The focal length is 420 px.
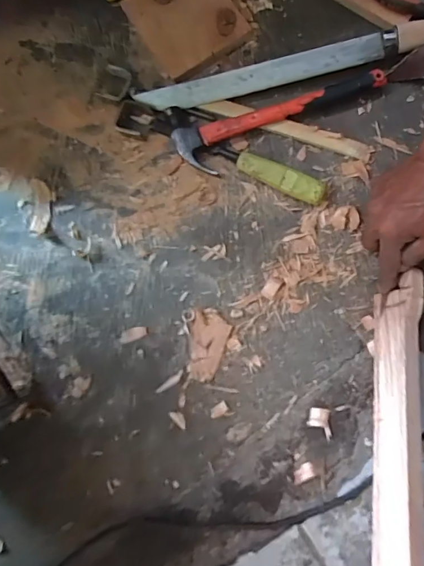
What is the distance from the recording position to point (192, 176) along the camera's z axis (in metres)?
0.509

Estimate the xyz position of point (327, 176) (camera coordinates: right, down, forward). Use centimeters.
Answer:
(13.9, -13.0, 48.1)

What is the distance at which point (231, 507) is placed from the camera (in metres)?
0.515

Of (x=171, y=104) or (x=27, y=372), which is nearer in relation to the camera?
(x=171, y=104)

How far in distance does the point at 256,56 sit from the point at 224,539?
0.540 metres

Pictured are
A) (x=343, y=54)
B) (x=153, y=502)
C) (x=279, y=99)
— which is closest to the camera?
(x=343, y=54)

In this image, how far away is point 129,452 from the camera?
21.29 inches

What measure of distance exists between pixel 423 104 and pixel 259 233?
0.262 metres

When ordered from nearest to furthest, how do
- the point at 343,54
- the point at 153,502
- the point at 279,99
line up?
the point at 343,54 → the point at 279,99 → the point at 153,502

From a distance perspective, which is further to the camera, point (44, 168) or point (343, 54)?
point (44, 168)

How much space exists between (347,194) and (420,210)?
129 mm

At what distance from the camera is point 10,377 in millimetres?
552

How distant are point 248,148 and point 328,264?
17.1 cm

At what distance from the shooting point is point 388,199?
15.16 inches

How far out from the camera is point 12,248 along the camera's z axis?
554mm

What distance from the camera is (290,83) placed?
46.9 cm

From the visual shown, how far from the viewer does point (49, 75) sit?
0.540m

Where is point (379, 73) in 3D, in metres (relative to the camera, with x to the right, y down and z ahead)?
(0.197, -0.248, 0.435)

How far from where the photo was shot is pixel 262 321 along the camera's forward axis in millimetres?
505

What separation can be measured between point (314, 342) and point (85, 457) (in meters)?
0.272

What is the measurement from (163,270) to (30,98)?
27.4 centimetres

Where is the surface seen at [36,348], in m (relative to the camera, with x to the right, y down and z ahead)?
(-0.182, 0.058, 0.550)
